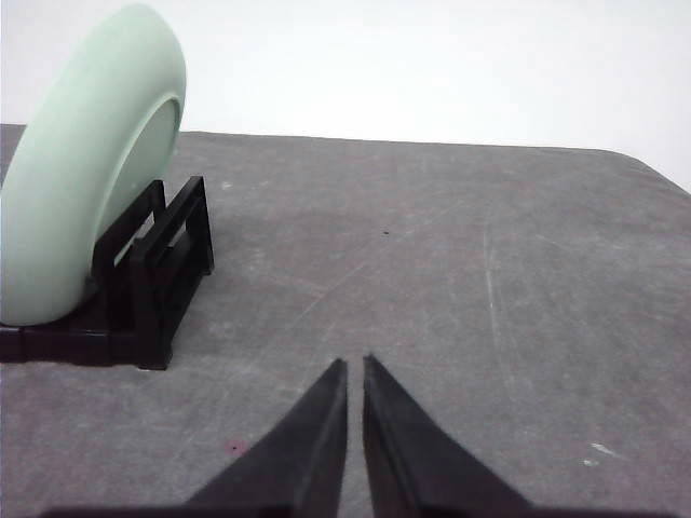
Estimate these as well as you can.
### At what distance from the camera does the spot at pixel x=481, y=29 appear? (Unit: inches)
about 25 in

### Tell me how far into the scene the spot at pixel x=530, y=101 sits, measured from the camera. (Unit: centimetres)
about 67 cm

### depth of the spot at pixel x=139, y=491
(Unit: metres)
about 0.23 m

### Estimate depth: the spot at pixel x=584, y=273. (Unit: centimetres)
about 41 cm

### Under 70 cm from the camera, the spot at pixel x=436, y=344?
yes

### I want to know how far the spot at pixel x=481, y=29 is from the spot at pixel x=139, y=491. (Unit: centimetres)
about 62 cm

